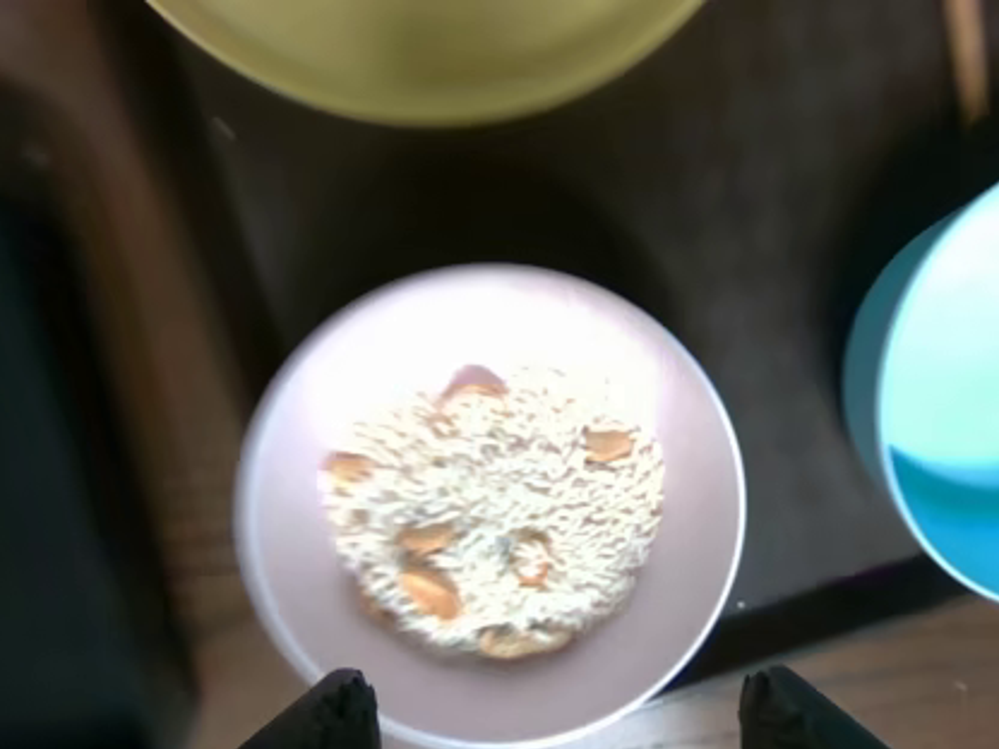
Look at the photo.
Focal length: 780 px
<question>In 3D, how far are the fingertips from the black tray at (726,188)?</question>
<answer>168mm.</answer>
